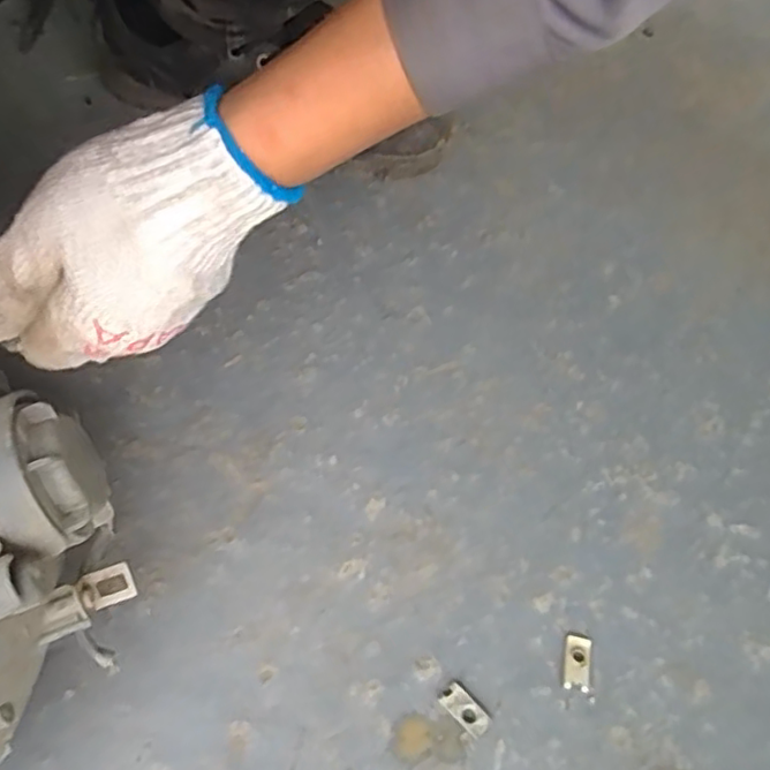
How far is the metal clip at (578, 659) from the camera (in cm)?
32.7
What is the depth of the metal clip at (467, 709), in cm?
31.5
